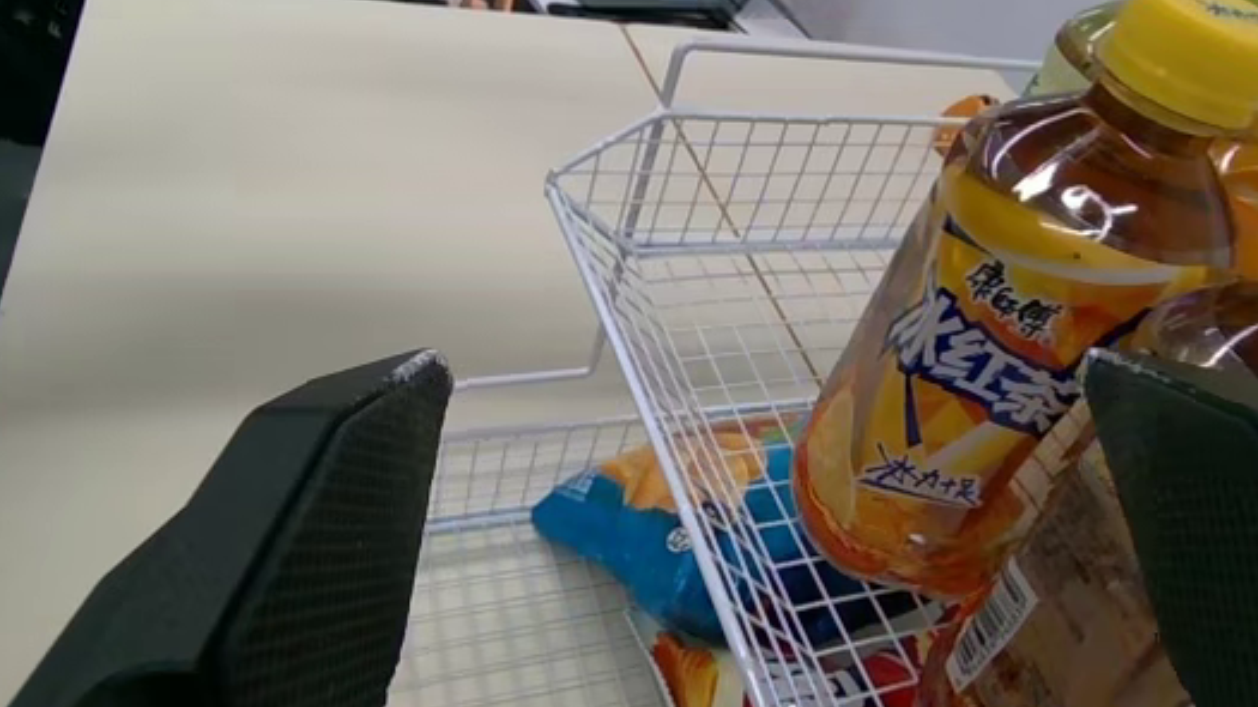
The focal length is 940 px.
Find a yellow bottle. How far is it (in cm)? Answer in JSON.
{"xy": [1077, 209], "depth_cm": 16.8}
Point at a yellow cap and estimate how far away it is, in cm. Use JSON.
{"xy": [1189, 46], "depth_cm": 15.8}
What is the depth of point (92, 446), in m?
0.37
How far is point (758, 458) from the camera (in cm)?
30.9
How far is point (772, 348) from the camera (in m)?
0.51
